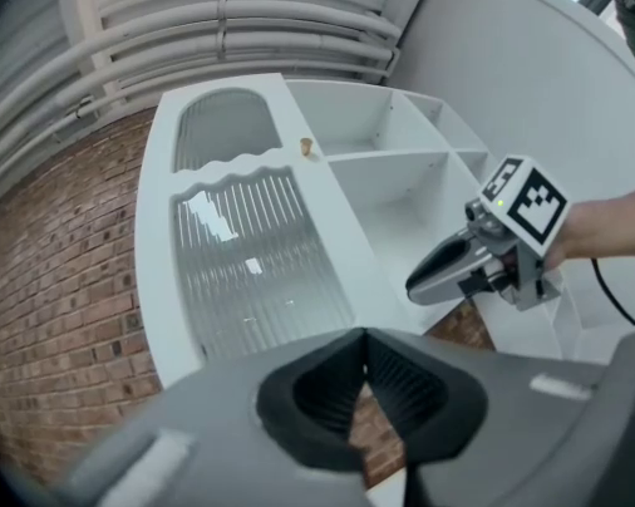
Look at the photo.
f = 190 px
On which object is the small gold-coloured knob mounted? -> The knob is mounted on the white frame that holds the ribbed, translucent panel.
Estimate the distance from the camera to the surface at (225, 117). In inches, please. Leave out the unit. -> 12.4
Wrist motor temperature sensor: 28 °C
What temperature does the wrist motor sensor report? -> 28 °C
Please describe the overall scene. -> The view from a gripper with dark jaws shows a white cabinet with open compartments and a door with translucent panels. On the right, a person's hand is behind a second gripper bearing a cube with black-and-white markers. A brick-patterned surface and white pipes or rails are also visible.
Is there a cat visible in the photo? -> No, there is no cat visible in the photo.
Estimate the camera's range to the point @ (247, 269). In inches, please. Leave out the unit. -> 9.8
